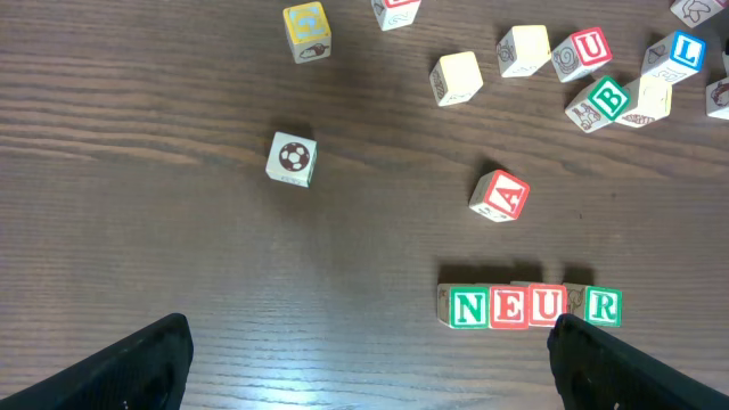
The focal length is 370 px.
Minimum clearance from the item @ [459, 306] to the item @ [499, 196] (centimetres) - 5.1 centimeters
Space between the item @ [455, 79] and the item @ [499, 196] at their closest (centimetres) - 6.3 centimeters
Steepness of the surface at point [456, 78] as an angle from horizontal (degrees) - 3 deg
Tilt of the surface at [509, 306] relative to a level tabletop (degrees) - 1 deg
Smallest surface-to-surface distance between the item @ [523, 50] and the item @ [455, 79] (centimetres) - 3.5 centimeters
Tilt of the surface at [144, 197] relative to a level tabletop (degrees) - 0 deg
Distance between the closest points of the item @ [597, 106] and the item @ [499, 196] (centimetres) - 8.9 centimeters
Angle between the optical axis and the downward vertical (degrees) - 10 deg
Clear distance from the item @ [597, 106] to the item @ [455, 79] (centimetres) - 8.8 centimeters
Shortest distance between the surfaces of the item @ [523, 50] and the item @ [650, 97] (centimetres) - 7.3 centimeters
